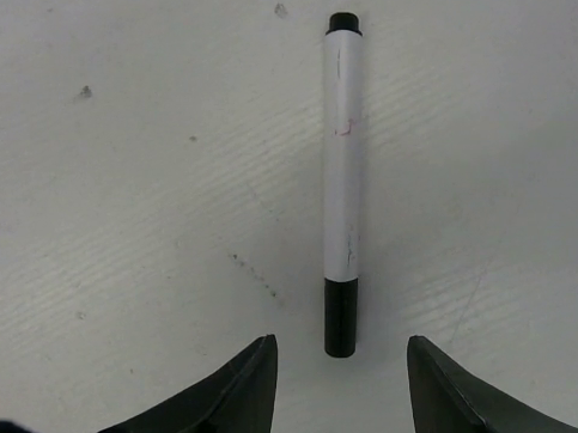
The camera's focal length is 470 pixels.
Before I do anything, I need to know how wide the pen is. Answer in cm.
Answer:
1.4cm.
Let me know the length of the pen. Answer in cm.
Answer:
12.5cm.
